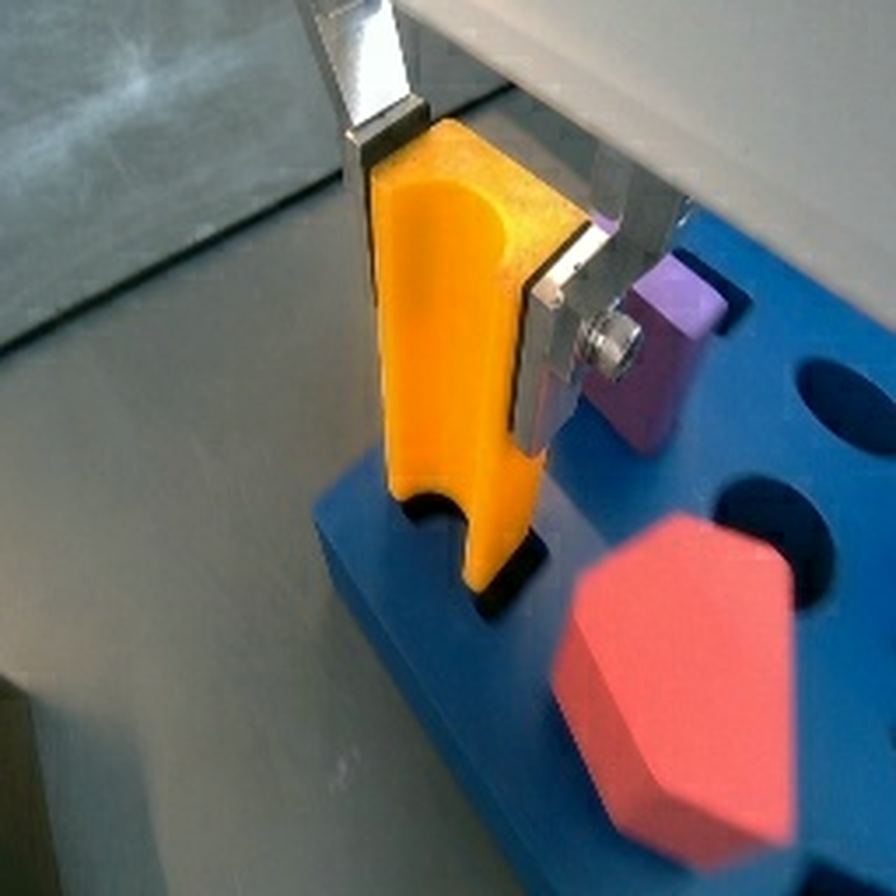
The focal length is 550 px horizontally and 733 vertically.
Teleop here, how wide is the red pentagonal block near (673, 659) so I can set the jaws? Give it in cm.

6.0 centimeters wide.

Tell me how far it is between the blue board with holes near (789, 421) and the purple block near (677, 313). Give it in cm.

They're about 8.1 centimeters apart.

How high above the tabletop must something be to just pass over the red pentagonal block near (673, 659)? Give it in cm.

Its top is 10.1 centimeters up.

